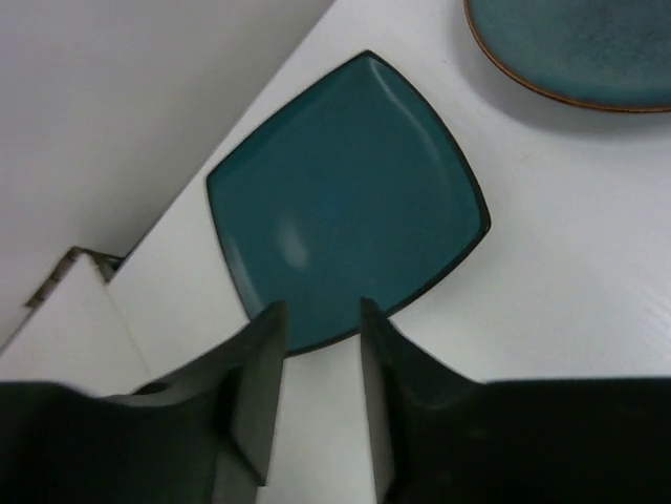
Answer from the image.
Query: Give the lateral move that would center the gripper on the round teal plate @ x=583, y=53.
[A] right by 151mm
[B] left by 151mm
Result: [A] right by 151mm
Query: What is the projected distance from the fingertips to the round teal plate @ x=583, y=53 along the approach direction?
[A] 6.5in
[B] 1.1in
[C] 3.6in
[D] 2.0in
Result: [A] 6.5in
